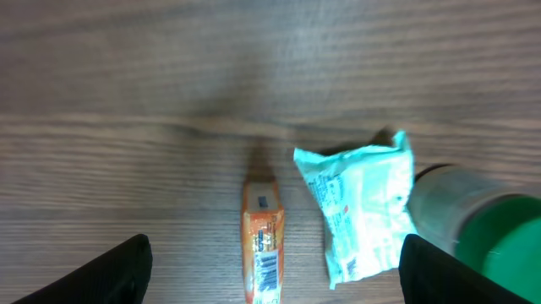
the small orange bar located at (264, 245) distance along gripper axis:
2.1 inches.
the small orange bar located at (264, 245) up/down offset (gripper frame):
Down 2.0 inches.
